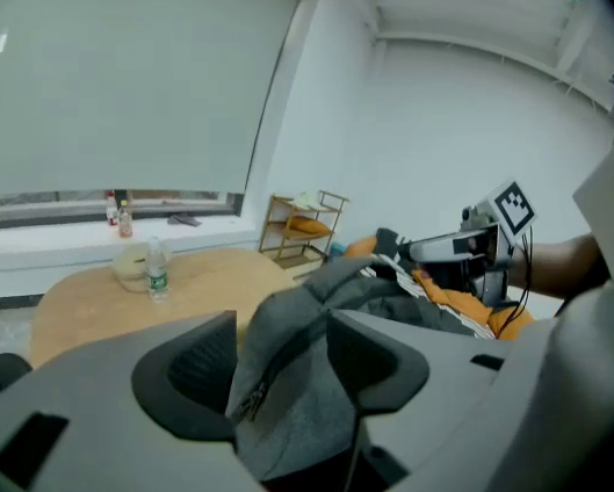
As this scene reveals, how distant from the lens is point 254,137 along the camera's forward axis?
1347 mm

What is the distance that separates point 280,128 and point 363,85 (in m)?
1.628

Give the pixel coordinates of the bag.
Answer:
[301,407]

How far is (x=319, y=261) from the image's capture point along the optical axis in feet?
7.531

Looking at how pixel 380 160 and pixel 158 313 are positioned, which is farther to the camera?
pixel 380 160

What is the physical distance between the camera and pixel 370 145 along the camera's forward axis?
2.051 meters

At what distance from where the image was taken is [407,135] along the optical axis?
178.4 centimetres

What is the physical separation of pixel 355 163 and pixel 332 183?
443 mm

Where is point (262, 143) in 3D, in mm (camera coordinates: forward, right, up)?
(1361, -378, 912)

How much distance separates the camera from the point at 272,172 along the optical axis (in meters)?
1.403

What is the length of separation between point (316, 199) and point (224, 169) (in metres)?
1.156

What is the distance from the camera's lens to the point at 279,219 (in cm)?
175.8

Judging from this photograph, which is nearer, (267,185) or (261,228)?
(267,185)

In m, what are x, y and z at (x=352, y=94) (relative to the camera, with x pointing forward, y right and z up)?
(1.680, 0.608, 1.820)

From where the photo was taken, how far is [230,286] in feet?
2.582

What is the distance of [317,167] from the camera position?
1.845 meters

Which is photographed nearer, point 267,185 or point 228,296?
point 228,296

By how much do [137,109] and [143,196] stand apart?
30.09 inches
